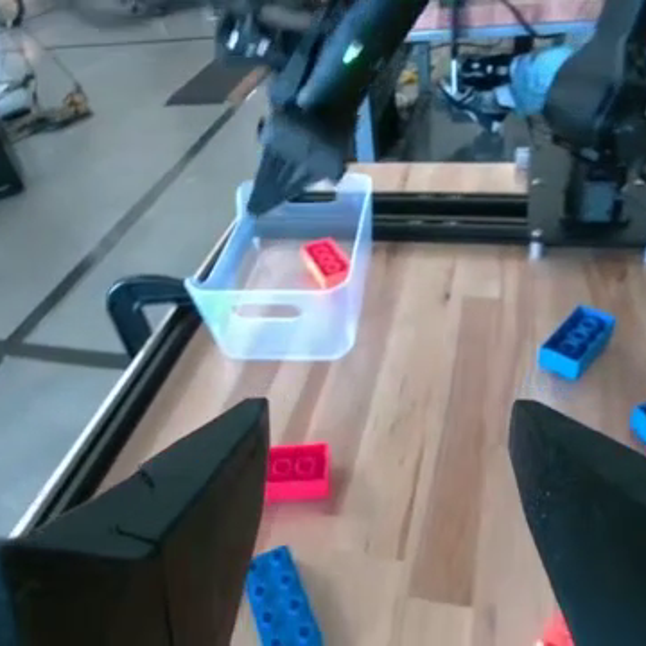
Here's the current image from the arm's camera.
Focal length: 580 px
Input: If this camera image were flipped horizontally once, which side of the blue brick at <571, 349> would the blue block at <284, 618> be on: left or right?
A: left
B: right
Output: B
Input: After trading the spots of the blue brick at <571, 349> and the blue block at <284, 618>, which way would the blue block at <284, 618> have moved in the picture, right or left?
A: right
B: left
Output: A
